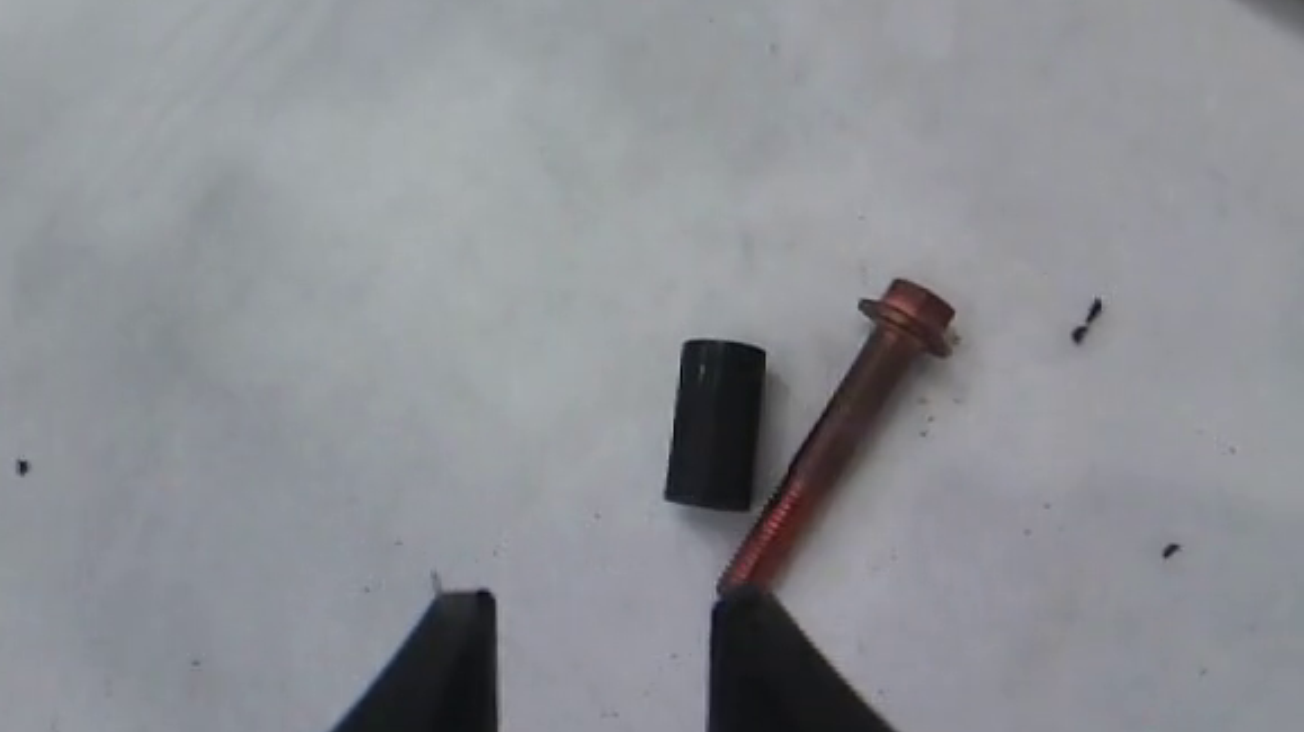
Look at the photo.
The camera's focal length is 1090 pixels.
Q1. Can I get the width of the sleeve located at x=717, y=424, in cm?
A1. It measures about 2 centimeters.

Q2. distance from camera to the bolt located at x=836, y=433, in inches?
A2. Somewhere near 9 inches.

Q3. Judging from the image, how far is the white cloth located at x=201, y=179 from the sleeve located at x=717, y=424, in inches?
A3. The distance is about 6 inches.

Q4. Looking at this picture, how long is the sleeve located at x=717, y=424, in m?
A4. I'd say 0.03 meters.

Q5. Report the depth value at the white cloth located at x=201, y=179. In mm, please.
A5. I'd estimate 275 millimeters.

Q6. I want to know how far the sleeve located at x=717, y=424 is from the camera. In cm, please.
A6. Somewhere near 22 centimeters.

